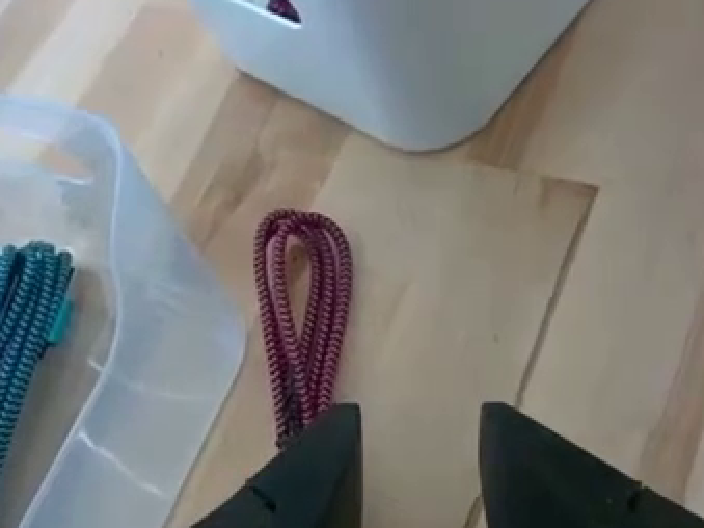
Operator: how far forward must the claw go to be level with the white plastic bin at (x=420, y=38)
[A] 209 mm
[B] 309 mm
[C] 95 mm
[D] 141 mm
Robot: [C] 95 mm
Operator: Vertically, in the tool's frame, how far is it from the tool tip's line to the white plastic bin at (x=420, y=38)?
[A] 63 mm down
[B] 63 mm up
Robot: [B] 63 mm up
